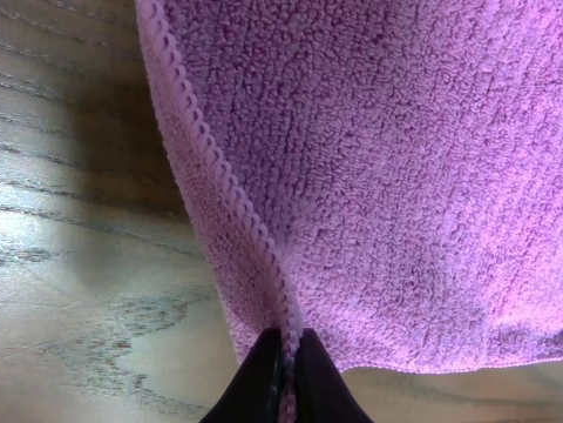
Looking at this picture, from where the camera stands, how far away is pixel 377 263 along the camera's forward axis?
5.15 inches

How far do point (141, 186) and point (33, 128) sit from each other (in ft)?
0.089

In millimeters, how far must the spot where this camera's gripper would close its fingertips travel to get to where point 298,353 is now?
18

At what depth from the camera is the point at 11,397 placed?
0.110m

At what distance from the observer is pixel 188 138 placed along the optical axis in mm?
94

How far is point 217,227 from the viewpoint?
10.4 cm

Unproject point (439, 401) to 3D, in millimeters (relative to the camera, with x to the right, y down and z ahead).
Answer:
(78, 93, 185)

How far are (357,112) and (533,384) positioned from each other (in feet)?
0.668

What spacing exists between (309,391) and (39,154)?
8.0cm

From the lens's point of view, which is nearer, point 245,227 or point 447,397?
point 245,227

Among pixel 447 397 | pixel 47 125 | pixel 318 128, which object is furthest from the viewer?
pixel 447 397

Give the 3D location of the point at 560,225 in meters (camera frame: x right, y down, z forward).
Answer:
(0.118, 0.006, 0.158)

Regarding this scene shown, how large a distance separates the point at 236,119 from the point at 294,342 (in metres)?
0.058

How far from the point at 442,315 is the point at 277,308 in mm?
89

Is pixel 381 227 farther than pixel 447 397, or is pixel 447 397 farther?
pixel 447 397

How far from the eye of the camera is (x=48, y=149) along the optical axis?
9.1 centimetres

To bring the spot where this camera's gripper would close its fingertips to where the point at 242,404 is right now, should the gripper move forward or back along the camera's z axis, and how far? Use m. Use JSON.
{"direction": "back", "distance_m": 0.037}

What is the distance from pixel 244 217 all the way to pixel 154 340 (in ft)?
0.171

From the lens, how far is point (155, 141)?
9.8cm

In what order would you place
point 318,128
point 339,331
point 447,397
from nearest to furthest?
point 318,128
point 339,331
point 447,397

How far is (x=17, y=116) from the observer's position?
8.6 centimetres

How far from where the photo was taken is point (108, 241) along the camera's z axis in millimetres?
103

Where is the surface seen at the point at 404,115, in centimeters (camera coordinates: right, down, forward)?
(3.8, -3.0, 11.7)

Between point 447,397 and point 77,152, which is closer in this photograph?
point 77,152

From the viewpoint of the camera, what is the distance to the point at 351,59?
0.348 ft

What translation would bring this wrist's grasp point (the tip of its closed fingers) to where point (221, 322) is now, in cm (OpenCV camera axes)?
(-2.0, 0.2, 3.0)

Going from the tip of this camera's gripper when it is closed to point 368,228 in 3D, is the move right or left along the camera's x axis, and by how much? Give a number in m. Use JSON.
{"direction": "right", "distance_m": 0.029}
